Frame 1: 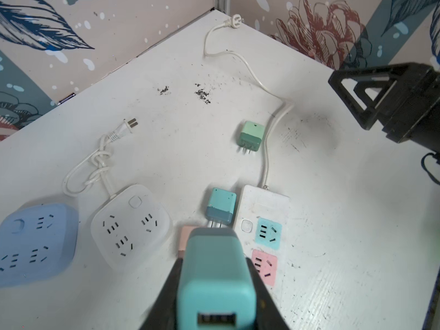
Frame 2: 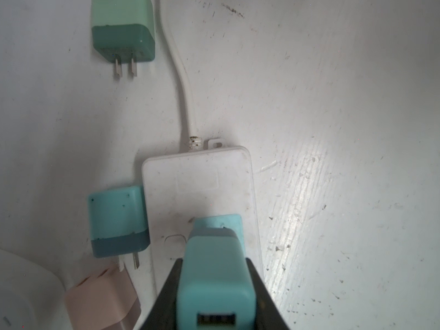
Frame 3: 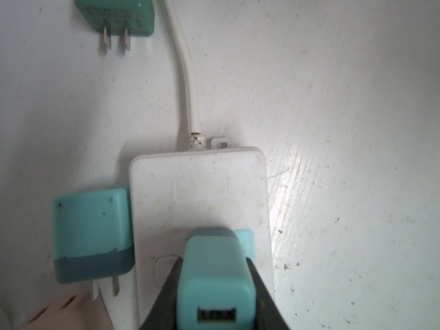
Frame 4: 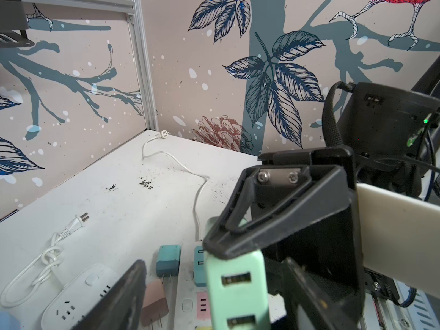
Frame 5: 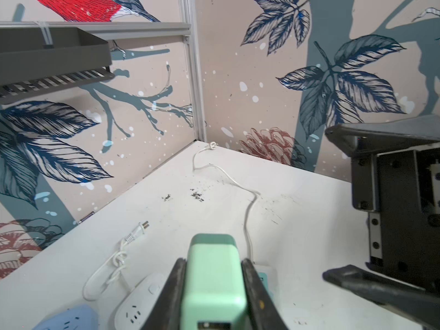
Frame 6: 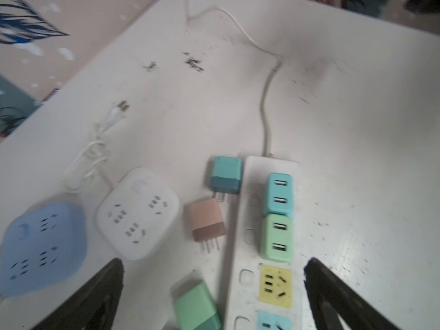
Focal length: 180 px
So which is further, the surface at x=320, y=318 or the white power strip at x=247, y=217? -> the white power strip at x=247, y=217
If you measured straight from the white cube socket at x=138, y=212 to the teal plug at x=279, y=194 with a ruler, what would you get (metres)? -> approx. 0.180 m
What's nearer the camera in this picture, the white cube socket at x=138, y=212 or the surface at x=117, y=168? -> the white cube socket at x=138, y=212
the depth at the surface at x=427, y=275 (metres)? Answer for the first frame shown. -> approx. 0.284 m
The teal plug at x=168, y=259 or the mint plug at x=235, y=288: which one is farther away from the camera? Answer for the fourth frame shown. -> the teal plug
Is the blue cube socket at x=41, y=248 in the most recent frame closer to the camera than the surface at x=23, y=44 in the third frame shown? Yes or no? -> no
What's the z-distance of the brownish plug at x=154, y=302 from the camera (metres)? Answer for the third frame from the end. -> approx. 0.285 m
